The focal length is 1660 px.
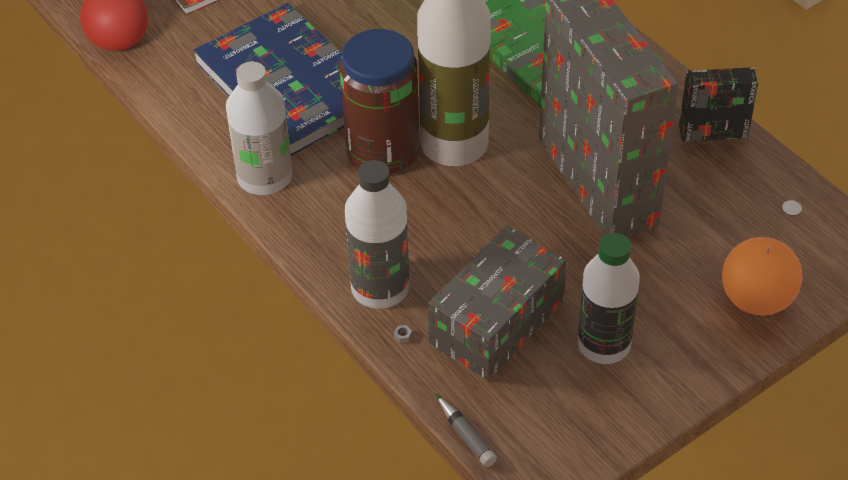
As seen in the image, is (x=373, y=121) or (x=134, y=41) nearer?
(x=373, y=121)

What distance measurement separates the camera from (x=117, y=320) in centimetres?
287.8

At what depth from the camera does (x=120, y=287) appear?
2926mm

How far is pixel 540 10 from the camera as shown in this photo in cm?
196.7

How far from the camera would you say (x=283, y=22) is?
1960 millimetres

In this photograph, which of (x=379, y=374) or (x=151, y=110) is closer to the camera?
(x=379, y=374)

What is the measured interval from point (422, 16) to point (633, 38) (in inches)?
8.58

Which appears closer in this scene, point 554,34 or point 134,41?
point 554,34

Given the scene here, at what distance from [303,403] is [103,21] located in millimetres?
1013

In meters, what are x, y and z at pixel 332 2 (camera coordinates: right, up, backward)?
(-0.111, 0.288, -2.009)

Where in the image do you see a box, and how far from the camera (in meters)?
(496, 302), 1.621 meters

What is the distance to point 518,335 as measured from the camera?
1.648m

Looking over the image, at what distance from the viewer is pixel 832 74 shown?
3.241m

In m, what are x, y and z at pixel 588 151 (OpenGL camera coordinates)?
(0.171, 0.092, -1.724)

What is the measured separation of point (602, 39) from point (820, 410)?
4.189ft

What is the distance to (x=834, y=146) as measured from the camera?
3.116 metres

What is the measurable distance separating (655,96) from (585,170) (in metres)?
0.168

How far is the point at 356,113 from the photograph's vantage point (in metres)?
1.756

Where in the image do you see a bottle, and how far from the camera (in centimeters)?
[377,239], 162.0 centimeters
